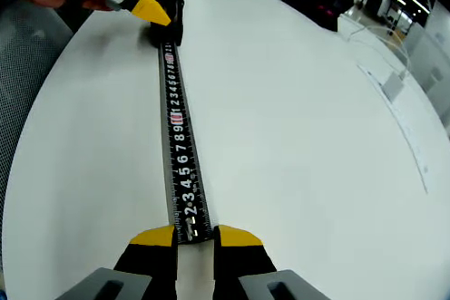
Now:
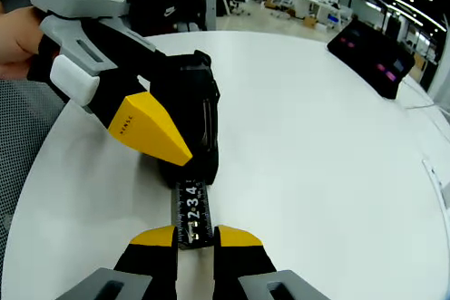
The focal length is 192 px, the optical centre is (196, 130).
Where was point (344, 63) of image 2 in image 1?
[292, 7]
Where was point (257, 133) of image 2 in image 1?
[211, 29]
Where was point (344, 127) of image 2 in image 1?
[277, 33]
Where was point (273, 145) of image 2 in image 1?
[221, 34]
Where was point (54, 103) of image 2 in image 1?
[67, 33]
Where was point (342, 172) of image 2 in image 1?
[271, 49]
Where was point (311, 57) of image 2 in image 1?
[262, 1]
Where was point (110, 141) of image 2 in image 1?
[118, 39]
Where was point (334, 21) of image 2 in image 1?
out of view
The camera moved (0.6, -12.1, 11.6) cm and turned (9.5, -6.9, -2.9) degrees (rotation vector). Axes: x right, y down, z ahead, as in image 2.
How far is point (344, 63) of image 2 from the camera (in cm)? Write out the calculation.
Same point in image 1: (292, 7)
Lens distortion: too large to triangulate
Depth ≈ 34.1 cm
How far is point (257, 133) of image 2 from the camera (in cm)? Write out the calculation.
Same point in image 1: (211, 29)
Lens distortion: too large to triangulate
Depth ≈ 19.3 cm
